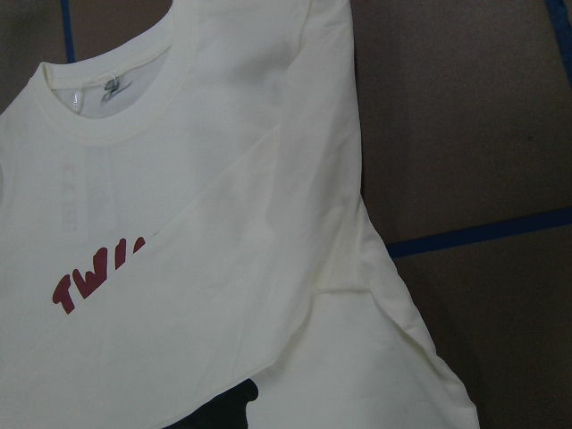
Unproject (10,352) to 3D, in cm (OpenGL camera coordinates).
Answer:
(-27.8, -14.0, -41.4)

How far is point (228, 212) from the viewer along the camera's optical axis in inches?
13.19

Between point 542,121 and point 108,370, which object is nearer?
point 542,121

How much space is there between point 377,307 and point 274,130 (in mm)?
155

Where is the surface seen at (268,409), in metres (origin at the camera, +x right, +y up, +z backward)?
(-0.014, -0.147, -0.309)

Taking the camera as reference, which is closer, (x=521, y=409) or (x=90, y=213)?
(x=521, y=409)

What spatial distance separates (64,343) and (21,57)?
305 mm

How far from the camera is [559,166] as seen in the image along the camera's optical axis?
0.251 metres

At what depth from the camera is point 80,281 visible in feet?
1.266

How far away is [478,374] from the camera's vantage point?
10.22 inches

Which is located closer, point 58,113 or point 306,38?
point 306,38

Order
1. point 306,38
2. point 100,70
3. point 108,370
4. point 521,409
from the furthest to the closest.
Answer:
point 100,70 → point 108,370 → point 306,38 → point 521,409

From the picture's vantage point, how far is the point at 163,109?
36.9 cm

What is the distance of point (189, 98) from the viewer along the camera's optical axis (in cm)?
35.9

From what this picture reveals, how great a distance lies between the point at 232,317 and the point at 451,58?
0.801 feet

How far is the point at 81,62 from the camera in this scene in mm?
409

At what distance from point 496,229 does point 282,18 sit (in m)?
0.224

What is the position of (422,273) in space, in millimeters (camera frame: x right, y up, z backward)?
(90, -40, -276)

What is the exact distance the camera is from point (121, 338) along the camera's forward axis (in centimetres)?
36.3

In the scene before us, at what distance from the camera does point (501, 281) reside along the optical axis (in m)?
0.259

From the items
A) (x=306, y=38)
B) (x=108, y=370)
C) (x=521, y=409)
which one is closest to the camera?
(x=521, y=409)

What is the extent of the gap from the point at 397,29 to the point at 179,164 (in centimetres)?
20.4

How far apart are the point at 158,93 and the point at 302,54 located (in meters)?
0.138
